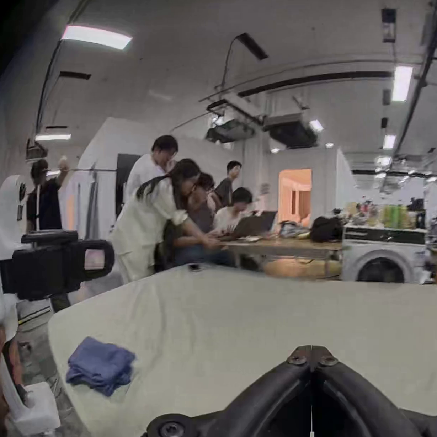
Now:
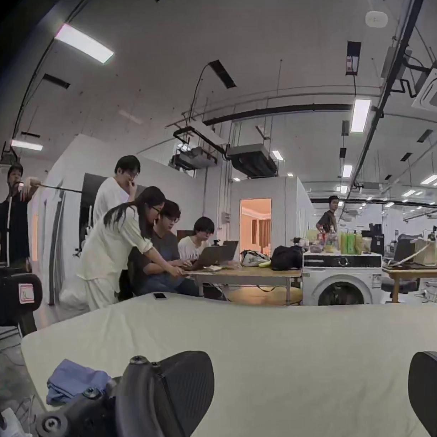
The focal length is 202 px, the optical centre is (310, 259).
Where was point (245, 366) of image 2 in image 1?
[276, 345]
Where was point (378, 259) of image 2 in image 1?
[421, 236]
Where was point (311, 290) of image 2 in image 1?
[351, 264]
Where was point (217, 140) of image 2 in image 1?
[253, 112]
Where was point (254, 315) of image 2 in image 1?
[290, 289]
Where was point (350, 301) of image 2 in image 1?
[390, 278]
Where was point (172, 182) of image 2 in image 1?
[208, 155]
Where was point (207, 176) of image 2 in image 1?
[244, 147]
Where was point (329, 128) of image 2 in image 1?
[369, 97]
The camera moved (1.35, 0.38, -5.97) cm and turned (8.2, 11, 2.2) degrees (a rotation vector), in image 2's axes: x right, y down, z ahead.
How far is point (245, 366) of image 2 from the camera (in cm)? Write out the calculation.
Match in image 1: (276, 345)
Lens distortion: too large to triangulate
Depth by eye: about 52.0 cm
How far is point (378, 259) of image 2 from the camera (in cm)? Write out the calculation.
Match in image 1: (421, 236)
Lens distortion: too large to triangulate
Depth by eye: about 142.0 cm
